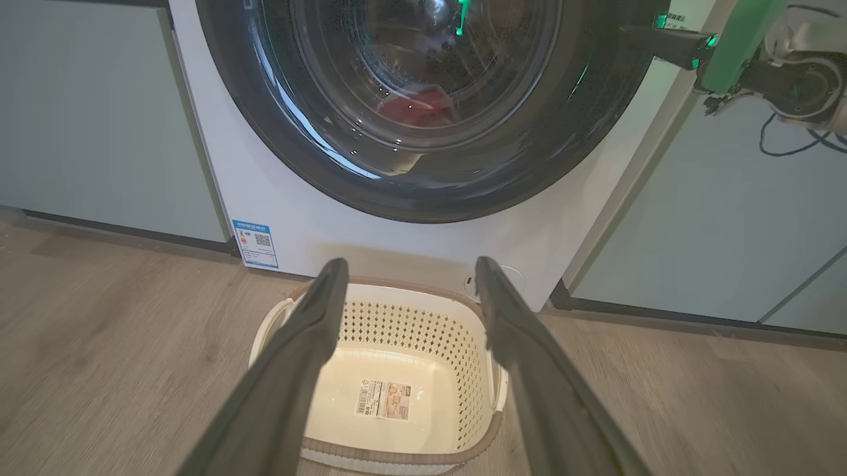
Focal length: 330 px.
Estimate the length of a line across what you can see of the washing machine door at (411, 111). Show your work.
Actual span ≈ 46.4 cm
Edges: (241, 111), (623, 111)
Span in pixels = 623 - 241 = 382 px
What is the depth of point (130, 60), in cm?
42.1
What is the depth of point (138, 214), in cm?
61.2
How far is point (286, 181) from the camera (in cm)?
51.4
